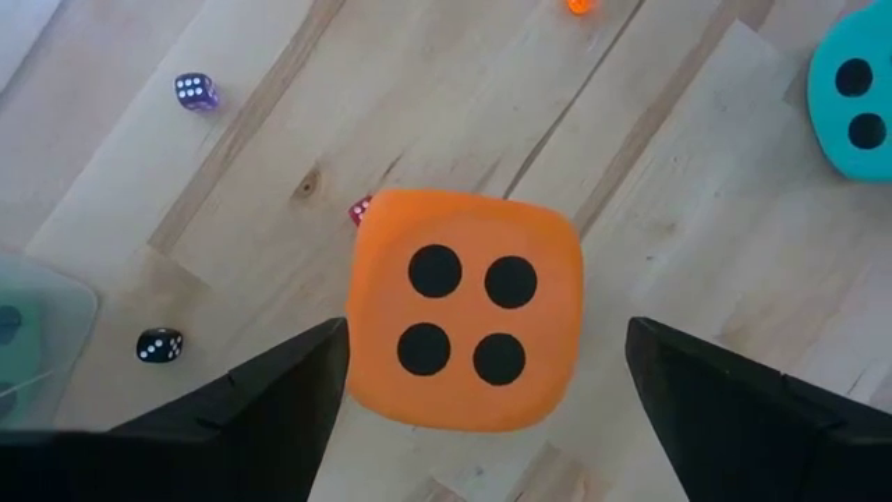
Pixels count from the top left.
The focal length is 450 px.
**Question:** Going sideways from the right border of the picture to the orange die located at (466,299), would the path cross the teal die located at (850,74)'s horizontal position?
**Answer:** Yes

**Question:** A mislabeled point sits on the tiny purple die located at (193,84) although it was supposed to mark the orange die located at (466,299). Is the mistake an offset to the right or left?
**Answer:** Left

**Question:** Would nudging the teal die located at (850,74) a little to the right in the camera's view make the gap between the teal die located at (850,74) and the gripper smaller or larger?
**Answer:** Larger

